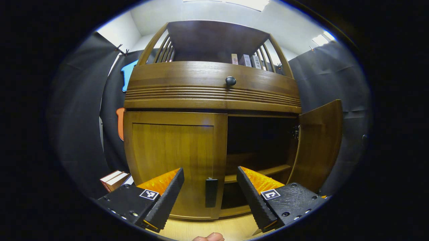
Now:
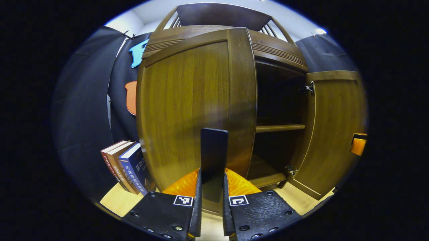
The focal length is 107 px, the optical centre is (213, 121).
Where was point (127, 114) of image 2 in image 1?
[118, 140]
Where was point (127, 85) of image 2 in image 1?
[118, 111]
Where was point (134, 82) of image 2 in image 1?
[123, 109]
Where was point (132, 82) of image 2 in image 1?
[122, 109]
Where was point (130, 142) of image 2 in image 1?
[125, 174]
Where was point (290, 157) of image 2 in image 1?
hidden
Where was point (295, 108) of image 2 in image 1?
[281, 149]
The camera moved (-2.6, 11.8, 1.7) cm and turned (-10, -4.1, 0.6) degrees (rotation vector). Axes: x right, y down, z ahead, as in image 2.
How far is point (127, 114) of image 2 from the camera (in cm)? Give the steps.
In image 1: (118, 140)
Lens distortion: too large to triangulate
Depth ≈ 56.7 cm
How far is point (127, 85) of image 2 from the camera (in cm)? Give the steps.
In image 1: (118, 111)
Lens distortion: too large to triangulate
Depth ≈ 53.0 cm
